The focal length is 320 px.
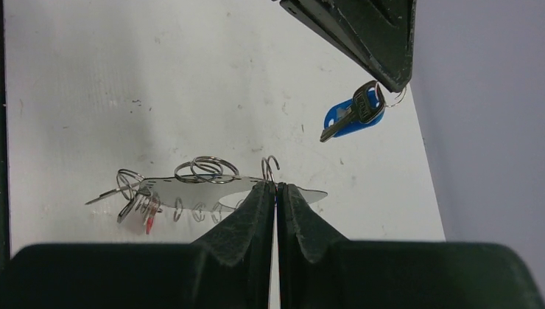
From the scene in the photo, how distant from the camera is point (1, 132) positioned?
0.28 metres

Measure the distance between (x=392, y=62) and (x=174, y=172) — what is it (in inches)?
10.50

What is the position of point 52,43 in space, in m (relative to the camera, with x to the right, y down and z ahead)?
(-0.215, -0.109, 0.313)

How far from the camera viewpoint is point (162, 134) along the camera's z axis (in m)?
0.36

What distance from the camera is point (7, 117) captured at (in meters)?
0.28

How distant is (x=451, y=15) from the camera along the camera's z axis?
0.68m

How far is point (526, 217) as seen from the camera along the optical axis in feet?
1.92

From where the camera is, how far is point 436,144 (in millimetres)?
722

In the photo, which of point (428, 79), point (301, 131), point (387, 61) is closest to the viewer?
point (387, 61)

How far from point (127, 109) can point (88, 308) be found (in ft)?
1.13

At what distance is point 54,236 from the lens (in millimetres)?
282

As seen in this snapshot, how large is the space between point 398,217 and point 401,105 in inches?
9.65

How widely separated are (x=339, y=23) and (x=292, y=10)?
0.113 ft

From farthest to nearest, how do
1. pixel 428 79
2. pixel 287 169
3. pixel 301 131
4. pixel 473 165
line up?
1. pixel 428 79
2. pixel 473 165
3. pixel 301 131
4. pixel 287 169

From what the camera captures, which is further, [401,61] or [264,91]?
[264,91]

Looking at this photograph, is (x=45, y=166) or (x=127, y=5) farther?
(x=127, y=5)

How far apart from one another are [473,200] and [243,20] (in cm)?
58.7

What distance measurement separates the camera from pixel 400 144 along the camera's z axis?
639 millimetres

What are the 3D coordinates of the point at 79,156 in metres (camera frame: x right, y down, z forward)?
(-0.183, 0.002, 0.306)

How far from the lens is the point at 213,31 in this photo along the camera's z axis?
0.43 meters

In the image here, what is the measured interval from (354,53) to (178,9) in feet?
1.05

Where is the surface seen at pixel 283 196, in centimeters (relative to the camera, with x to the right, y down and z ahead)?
(0.4, 1.7, 12.7)
